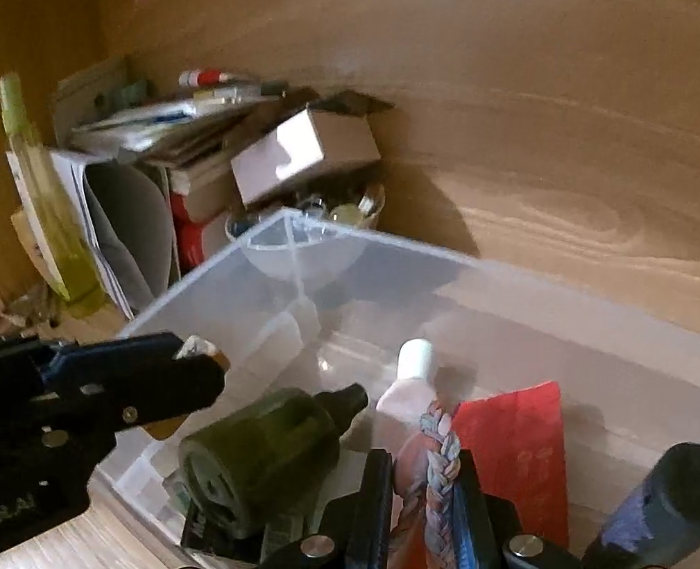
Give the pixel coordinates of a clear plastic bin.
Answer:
[630,328]

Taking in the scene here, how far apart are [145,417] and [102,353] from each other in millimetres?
29

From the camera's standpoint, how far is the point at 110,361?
121mm

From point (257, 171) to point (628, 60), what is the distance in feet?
0.759

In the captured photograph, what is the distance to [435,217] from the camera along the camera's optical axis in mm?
305

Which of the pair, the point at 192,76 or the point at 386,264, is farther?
the point at 192,76

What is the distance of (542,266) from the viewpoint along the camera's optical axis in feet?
0.902

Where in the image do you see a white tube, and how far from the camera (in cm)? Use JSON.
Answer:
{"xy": [411, 384], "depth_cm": 19.4}

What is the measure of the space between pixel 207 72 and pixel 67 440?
34.0 centimetres

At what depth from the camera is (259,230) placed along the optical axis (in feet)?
0.711

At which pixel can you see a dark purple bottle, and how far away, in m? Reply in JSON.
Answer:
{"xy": [666, 501], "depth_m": 0.066}

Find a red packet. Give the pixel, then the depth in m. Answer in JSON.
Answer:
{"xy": [522, 447], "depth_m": 0.150}

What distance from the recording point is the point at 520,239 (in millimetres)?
276

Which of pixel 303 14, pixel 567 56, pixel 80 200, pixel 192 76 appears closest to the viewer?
pixel 567 56

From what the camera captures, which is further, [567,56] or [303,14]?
[303,14]

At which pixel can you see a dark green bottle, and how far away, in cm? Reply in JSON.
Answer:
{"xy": [263, 454], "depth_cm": 14.2}

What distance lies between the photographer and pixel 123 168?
245 millimetres

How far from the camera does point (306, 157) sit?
0.247 m

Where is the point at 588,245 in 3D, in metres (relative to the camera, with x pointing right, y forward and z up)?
(0.153, 0.248, 0.031)

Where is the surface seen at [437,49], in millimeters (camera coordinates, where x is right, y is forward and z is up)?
(48, 239, 151)

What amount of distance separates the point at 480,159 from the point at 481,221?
46 millimetres

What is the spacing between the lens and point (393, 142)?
0.293 metres
